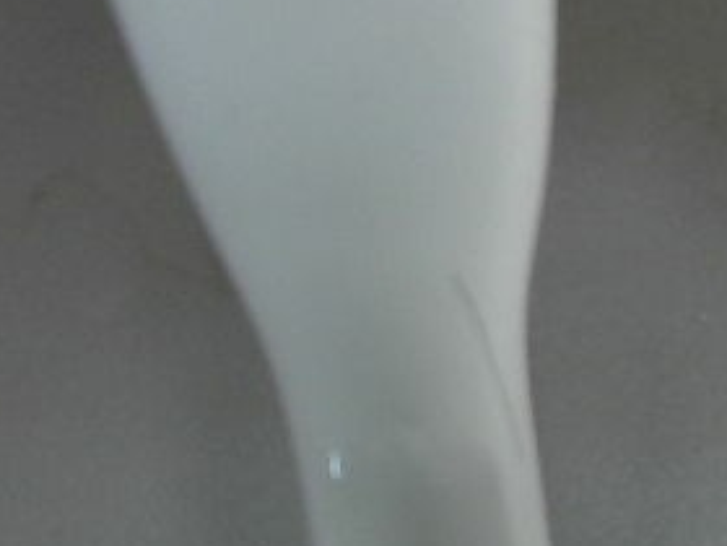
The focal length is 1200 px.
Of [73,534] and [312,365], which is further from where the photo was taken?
[73,534]

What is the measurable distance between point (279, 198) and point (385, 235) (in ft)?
0.045

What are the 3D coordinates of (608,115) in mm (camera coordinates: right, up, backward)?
(33, 21, -160)

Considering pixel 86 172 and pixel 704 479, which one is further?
pixel 704 479

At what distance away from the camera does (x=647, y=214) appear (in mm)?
168

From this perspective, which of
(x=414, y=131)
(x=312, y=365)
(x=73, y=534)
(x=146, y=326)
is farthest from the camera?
(x=73, y=534)

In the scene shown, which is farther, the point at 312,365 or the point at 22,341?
the point at 22,341

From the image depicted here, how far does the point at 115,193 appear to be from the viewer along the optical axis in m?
0.171

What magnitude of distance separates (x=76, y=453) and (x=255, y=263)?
2.31 inches

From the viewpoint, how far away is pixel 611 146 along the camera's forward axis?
0.162 meters

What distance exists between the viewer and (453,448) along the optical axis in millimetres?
169

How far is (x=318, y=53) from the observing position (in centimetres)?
13.6

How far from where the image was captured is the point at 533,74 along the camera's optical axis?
0.476ft

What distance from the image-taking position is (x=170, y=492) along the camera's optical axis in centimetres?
19.9

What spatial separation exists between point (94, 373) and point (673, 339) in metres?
0.087

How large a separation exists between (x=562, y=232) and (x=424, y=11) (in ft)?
0.157

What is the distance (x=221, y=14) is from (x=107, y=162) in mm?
40

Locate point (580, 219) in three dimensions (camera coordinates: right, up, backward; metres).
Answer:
(0.031, 0.007, -0.169)

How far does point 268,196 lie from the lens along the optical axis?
0.483ft

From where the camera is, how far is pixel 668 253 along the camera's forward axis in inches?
6.73

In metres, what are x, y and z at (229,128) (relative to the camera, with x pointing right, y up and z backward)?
(-0.016, 0.017, -0.143)

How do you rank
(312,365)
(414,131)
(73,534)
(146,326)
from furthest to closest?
(73,534), (146,326), (312,365), (414,131)
